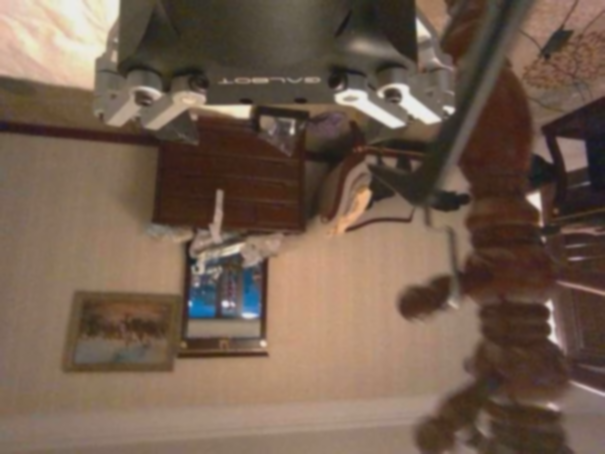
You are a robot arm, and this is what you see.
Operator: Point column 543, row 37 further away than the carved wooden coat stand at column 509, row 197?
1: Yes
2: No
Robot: 1: Yes
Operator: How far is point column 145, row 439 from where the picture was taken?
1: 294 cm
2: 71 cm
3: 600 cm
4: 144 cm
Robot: 1: 294 cm
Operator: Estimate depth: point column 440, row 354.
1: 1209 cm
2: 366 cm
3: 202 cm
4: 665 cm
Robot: 2: 366 cm
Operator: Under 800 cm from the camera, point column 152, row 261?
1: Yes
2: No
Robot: 1: Yes
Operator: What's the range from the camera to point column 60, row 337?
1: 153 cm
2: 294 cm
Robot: 2: 294 cm
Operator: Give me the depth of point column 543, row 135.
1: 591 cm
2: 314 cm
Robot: 2: 314 cm
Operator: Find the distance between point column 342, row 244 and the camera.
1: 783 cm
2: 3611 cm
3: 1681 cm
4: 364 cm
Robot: 4: 364 cm
